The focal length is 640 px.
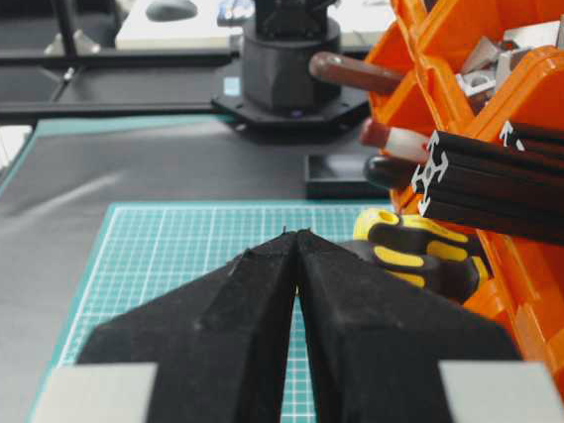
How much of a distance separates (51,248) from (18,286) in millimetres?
52

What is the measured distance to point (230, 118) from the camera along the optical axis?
769mm

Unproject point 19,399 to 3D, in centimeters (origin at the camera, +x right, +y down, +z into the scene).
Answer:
(-18.6, 13.4, 45.5)

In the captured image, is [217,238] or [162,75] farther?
[162,75]

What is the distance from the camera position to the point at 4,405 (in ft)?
1.48

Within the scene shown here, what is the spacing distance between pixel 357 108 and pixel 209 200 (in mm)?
222

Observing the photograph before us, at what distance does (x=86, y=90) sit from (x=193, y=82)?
0.467 ft

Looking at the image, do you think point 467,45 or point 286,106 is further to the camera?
point 286,106

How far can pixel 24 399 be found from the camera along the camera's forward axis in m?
0.45

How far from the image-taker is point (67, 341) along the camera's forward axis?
1.620 feet

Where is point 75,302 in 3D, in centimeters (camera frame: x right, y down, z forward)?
(-16.9, 7.5, 52.9)

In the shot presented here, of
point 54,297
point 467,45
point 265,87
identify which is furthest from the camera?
point 265,87

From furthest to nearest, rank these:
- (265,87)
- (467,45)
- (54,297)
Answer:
1. (265,87)
2. (54,297)
3. (467,45)

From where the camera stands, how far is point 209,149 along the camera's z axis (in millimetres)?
715

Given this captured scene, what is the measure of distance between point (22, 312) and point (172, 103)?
1.169 ft

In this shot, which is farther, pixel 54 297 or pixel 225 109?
pixel 225 109

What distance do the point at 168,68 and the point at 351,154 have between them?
34.9 centimetres

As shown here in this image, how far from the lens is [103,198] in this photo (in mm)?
647

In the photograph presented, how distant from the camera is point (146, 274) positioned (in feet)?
1.81

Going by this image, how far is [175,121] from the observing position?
766mm

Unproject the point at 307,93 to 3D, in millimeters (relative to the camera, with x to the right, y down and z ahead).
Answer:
(29, -131, 719)

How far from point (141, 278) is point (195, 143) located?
22.3cm

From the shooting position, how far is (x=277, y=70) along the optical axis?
0.70 metres
